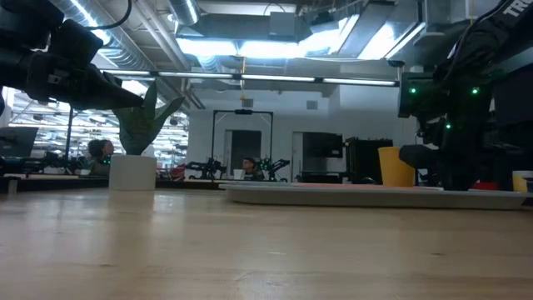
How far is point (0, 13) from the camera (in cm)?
38.4
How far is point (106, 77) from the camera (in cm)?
40.6
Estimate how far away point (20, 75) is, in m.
0.364
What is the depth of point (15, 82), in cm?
37.1
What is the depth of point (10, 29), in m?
0.365
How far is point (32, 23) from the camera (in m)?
0.378
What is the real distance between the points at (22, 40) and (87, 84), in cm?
11.5
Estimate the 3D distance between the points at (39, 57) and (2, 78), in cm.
12.3
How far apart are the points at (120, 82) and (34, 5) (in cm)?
14.7
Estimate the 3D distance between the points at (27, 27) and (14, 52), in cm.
4.0
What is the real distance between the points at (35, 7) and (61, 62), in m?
0.093
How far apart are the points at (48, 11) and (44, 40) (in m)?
0.042
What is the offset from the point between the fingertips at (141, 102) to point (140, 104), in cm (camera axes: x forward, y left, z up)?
-0.3, 0.0, -0.4
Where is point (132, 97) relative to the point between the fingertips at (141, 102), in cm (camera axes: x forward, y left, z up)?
-0.8, 0.8, 0.5
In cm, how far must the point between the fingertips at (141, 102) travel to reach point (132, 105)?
1.4
